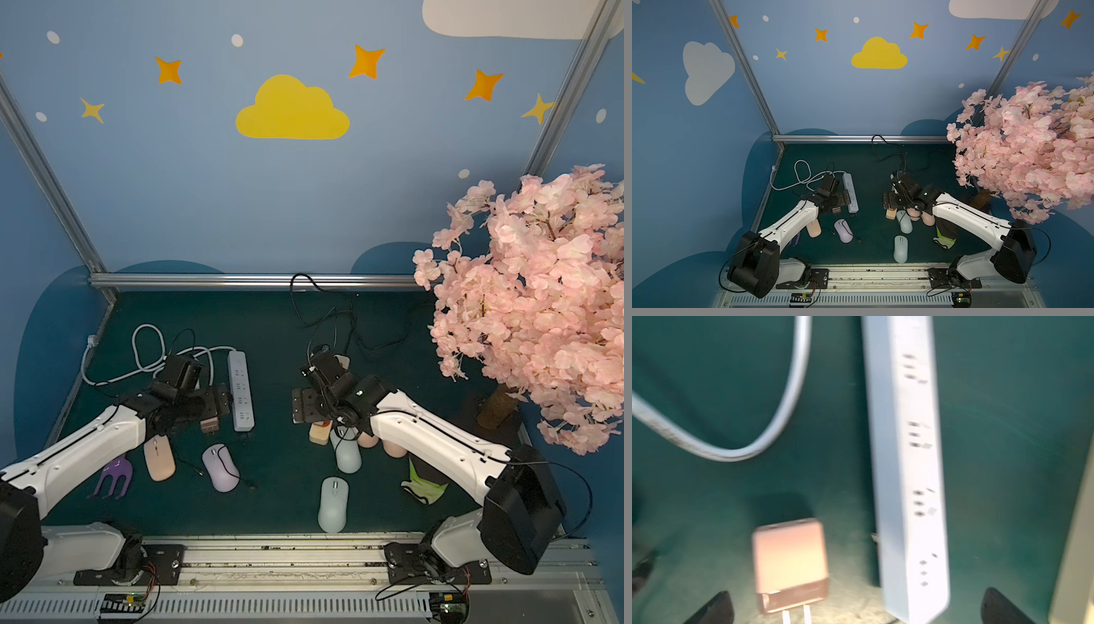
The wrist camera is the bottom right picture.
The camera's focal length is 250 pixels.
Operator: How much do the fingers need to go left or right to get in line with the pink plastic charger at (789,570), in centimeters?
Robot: left by 3.9 centimeters
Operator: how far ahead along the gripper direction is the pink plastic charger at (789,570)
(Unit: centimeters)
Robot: 3.8 centimeters
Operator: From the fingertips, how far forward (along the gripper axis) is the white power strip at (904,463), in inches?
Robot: 3.0 inches
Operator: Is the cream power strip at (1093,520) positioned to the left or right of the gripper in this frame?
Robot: right
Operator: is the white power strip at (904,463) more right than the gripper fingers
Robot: yep
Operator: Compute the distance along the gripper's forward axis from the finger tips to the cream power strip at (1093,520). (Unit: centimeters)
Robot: 11.6 centimeters
